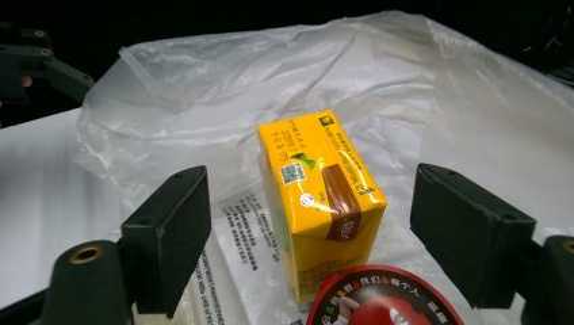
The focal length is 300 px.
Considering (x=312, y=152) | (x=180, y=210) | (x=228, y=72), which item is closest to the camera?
(x=180, y=210)

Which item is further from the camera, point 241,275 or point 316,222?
point 241,275

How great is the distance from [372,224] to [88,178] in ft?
0.898

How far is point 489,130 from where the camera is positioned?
0.290m

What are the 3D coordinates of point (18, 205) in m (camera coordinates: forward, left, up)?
(0.262, 0.241, -0.038)

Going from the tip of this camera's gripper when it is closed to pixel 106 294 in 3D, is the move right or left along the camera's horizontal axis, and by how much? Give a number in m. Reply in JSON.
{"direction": "left", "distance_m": 0.040}

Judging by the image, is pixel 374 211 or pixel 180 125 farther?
pixel 180 125

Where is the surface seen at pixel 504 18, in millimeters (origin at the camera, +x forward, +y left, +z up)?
(1191, -887, 588)

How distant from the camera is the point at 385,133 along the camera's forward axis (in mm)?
277

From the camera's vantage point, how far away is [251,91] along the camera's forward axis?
0.182 metres

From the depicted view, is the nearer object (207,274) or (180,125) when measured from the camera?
(180,125)

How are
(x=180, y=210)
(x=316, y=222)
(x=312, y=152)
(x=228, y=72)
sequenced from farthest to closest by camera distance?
(x=228, y=72)
(x=312, y=152)
(x=316, y=222)
(x=180, y=210)

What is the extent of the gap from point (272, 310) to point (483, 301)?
15.0 centimetres

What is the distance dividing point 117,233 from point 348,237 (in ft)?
0.660

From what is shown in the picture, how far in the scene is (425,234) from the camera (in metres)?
0.092

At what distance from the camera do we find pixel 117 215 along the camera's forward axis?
250 mm

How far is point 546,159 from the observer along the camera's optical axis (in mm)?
265

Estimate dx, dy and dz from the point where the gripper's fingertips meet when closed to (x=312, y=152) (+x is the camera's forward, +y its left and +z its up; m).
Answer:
(0.023, -0.003, 0.011)

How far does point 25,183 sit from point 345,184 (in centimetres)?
31.5

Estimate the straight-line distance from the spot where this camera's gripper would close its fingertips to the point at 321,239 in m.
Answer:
0.027

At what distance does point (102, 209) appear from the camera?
0.256 m

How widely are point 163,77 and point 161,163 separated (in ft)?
0.178

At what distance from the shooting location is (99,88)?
7.82 inches

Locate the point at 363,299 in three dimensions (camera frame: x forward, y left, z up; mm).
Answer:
(123, -32, -58)

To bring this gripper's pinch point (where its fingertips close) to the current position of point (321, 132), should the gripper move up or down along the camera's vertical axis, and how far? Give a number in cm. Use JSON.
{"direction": "up", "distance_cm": 2.2}

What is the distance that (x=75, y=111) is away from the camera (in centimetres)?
34.7
